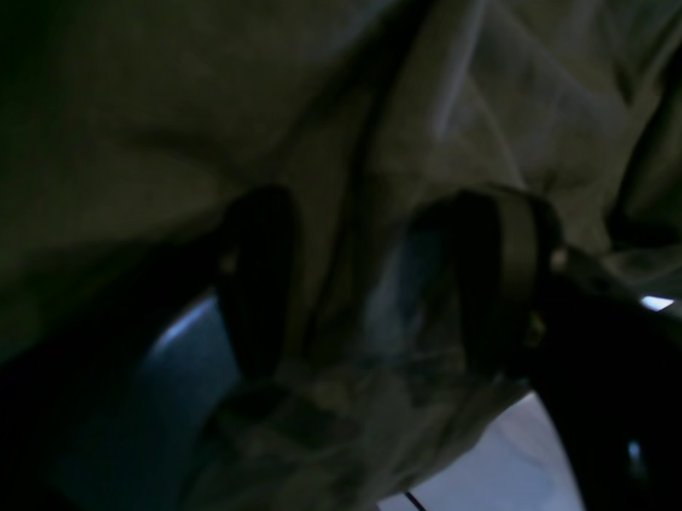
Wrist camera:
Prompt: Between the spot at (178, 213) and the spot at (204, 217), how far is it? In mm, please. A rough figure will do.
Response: 5

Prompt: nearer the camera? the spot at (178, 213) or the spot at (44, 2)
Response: spot at (44, 2)

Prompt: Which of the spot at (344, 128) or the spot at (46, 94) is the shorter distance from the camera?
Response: spot at (46, 94)

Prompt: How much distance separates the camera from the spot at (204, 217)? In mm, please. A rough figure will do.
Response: 97

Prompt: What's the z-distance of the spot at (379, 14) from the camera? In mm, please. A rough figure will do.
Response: 90

